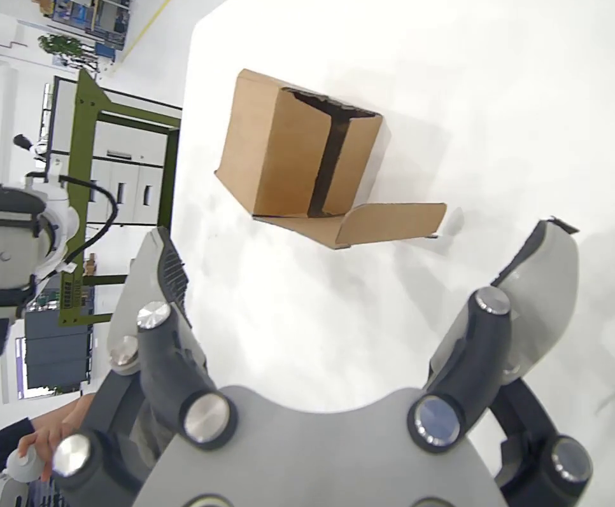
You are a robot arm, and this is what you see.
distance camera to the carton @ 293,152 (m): 0.19
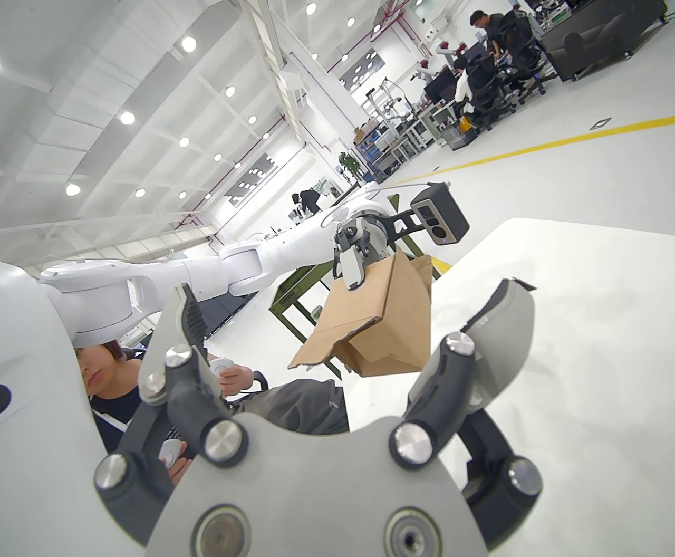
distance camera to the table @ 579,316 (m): 0.32
